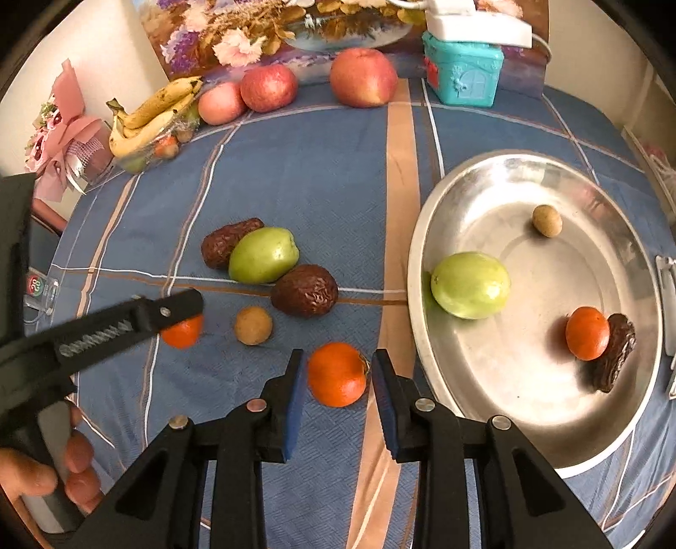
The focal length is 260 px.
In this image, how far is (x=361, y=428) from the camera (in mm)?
137

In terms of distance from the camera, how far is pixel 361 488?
12.3 centimetres

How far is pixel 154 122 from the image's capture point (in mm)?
240

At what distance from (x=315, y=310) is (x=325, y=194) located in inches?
3.87

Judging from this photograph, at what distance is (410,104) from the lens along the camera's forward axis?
220mm

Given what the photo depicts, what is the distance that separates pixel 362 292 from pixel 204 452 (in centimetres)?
12.9

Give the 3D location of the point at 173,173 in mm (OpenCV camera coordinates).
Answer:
(-216, -155, 269)

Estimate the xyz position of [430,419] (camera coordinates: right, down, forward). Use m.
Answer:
(0.029, 0.040, 0.070)

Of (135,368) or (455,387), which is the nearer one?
(455,387)

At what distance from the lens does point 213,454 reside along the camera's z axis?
0.064 m

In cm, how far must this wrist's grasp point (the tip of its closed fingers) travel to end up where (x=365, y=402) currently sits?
3.6

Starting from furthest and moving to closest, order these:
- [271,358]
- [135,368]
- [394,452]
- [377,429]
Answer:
1. [135,368]
2. [271,358]
3. [377,429]
4. [394,452]

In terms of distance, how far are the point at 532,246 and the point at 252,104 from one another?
1.107 feet

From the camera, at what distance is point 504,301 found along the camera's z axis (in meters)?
0.119

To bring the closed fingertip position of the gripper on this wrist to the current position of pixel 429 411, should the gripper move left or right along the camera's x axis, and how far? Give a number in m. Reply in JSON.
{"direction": "right", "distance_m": 0.029}

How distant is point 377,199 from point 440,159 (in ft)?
0.221

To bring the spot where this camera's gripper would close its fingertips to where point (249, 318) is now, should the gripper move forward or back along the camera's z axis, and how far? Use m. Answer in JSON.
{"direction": "forward", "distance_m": 0.028}

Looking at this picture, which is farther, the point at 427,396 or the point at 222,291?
the point at 222,291

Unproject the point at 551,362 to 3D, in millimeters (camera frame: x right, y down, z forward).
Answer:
(141, 47, 122)

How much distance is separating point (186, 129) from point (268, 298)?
305 millimetres

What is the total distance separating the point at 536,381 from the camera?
0.397ft

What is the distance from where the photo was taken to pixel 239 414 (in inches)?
2.86

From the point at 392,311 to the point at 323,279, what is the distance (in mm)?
47

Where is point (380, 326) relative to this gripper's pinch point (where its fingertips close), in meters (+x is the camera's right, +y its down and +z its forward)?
(0.025, -0.014, 0.027)

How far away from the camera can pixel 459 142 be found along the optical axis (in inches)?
7.28

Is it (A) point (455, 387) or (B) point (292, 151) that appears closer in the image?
(A) point (455, 387)

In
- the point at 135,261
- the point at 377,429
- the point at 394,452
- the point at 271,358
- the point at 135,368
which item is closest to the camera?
the point at 394,452
